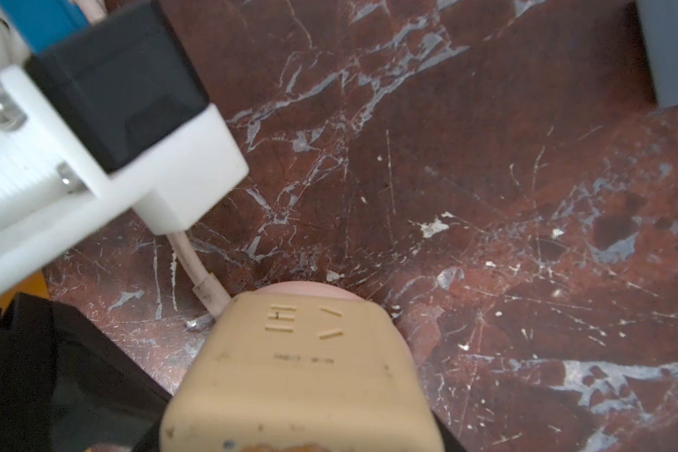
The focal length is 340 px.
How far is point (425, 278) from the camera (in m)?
0.158
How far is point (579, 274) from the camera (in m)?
0.150
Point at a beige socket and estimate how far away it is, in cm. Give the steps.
Pixel: (299, 437)
Edges: (167, 410), (430, 410)
Size in pixels = 430 - 167 = 263 px
Real size ≈ 5.4 cm
Distance from the camera = focal length * real size / size in pixels = 340 * 5.4 / 263 = 7.0 cm
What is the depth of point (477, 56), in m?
0.146
